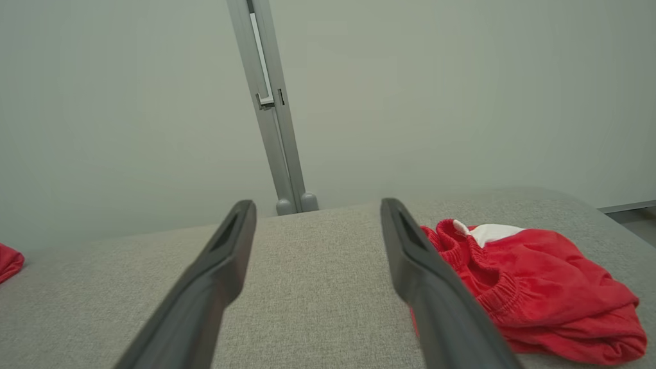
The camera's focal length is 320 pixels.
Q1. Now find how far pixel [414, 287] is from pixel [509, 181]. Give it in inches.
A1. around 31.7 inches

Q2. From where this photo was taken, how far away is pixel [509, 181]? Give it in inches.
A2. around 30.5 inches

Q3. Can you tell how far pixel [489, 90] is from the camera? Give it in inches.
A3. around 26.4 inches

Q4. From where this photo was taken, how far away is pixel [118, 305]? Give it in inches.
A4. around 12.5 inches

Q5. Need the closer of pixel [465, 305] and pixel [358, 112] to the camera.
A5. pixel [465, 305]

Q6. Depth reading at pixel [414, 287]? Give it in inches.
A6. around 3.2 inches

